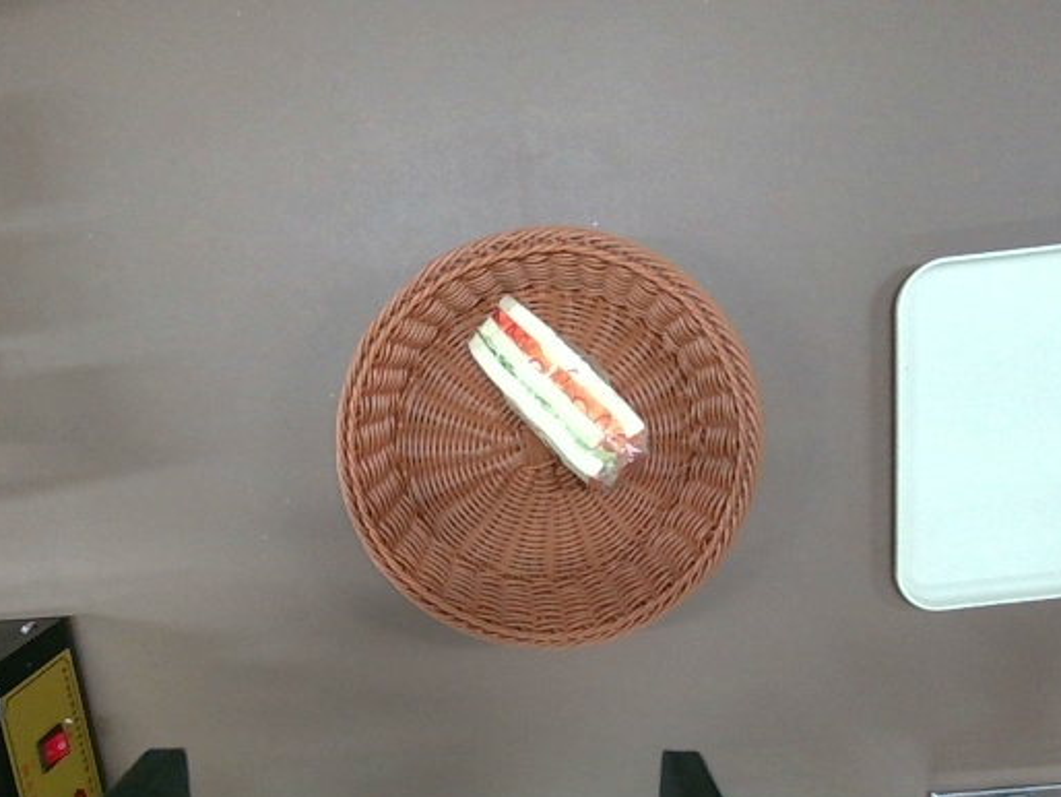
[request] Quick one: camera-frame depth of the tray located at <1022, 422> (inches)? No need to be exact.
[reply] 23 inches
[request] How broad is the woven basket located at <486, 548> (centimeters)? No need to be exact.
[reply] 29 centimeters
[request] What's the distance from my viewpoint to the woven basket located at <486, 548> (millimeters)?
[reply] 615 millimeters
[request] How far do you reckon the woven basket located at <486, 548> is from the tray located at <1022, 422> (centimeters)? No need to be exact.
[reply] 41 centimeters
